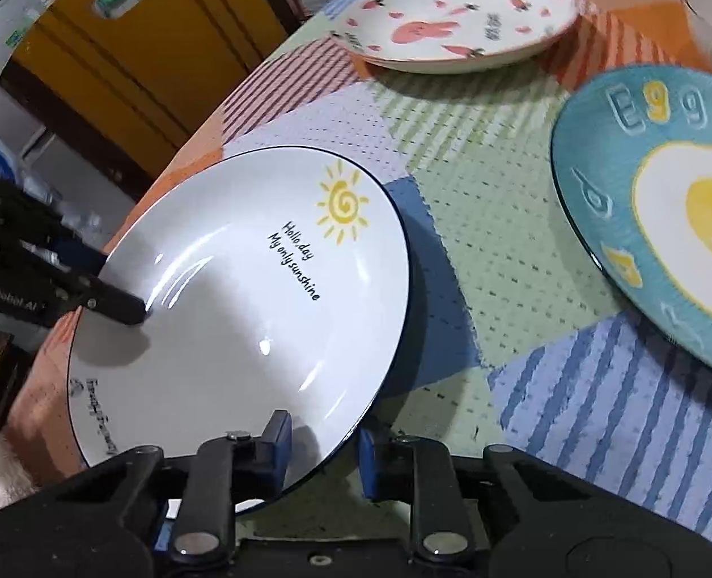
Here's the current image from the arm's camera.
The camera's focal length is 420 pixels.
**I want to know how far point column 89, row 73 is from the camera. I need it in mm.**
407

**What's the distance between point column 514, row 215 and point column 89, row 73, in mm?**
518

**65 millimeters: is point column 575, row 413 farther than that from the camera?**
Yes.

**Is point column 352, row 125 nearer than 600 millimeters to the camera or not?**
Yes.

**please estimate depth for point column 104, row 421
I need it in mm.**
191

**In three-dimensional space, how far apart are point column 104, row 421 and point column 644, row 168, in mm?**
321

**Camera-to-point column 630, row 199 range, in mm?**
175

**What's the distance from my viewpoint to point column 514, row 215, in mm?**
201

